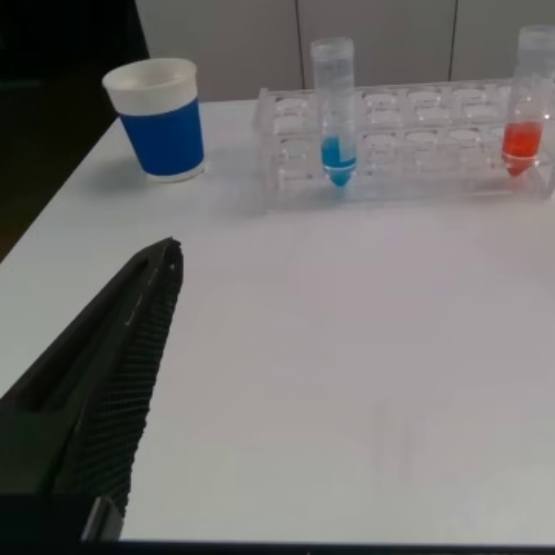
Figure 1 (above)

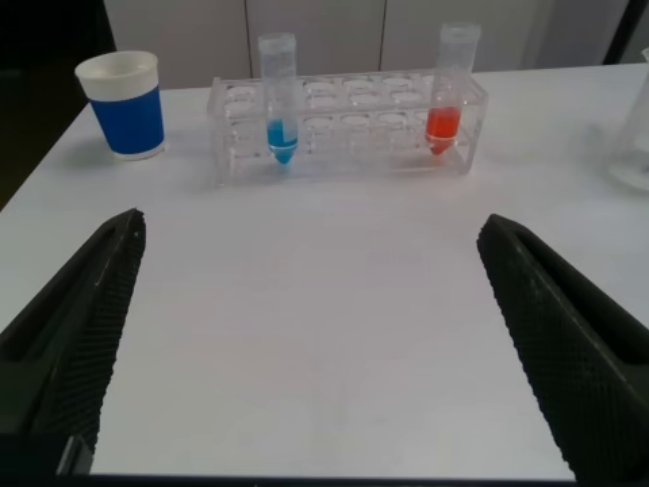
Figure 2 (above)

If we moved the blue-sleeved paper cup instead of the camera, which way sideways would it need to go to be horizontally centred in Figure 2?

right

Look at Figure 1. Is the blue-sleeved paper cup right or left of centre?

left

